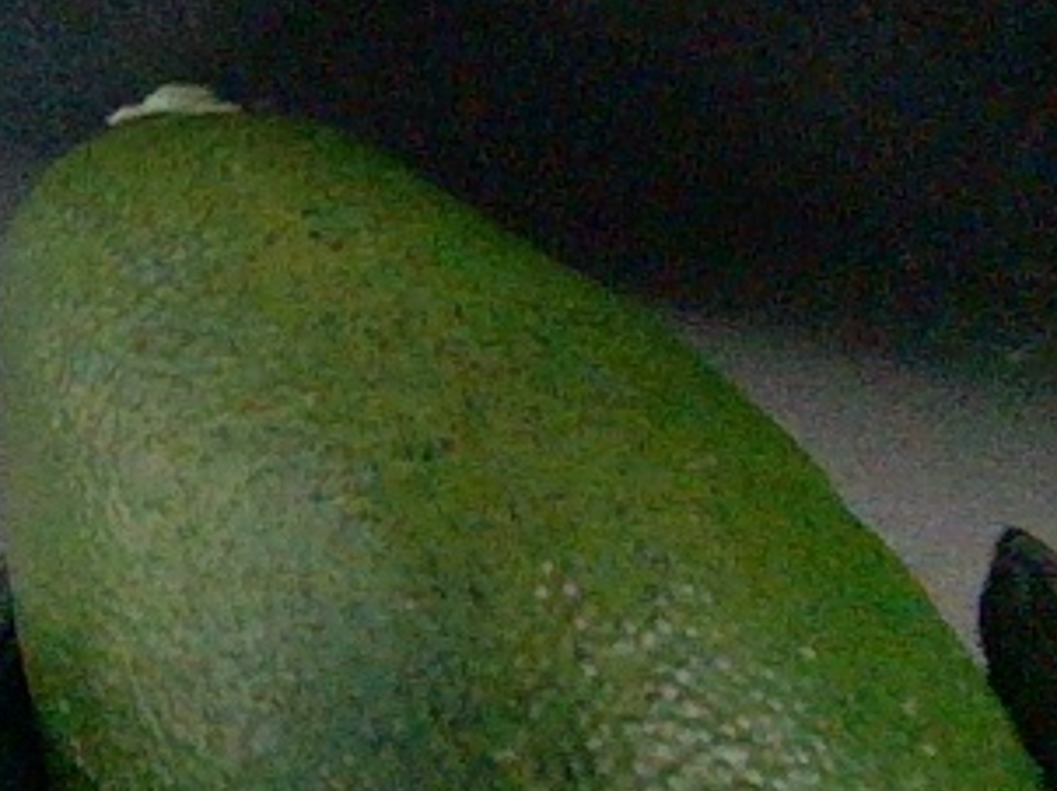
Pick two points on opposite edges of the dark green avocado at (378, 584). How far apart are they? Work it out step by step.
True size ≈ 5.2 cm
Endpoints: (12, 584), (918, 584)
Size in pixels = 918 − 12 = 906 px
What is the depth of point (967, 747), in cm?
7.0
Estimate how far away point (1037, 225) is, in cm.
12.4
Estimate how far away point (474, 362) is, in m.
0.073
